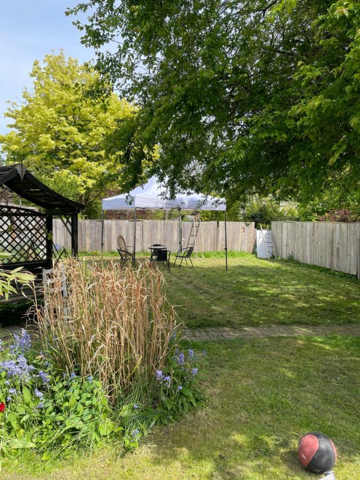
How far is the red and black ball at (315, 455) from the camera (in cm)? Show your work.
Endpoints: (317, 432), (317, 474)
Actual size ≈ 25.3 cm
Size in the image = 474 - 432 = 42 px
Focal length ≈ 340 px
Depth = focal length * actual size / size in the image = 340 * 25.3 / 42 = 204.8 cm
